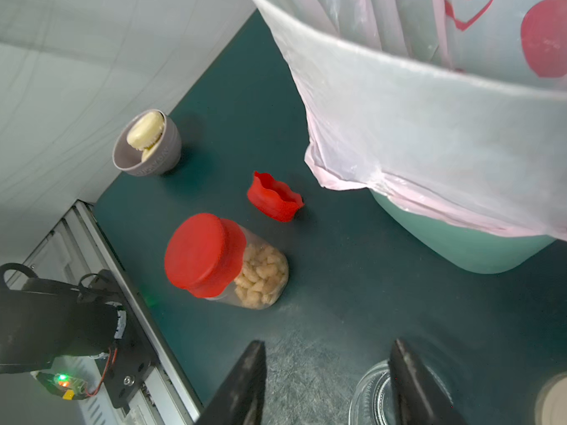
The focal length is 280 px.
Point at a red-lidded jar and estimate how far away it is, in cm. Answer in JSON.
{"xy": [223, 263], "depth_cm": 24.8}
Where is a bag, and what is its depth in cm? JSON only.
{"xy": [506, 159], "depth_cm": 8.8}
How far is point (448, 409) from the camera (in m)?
0.066
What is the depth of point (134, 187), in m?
0.535
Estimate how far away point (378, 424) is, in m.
0.262
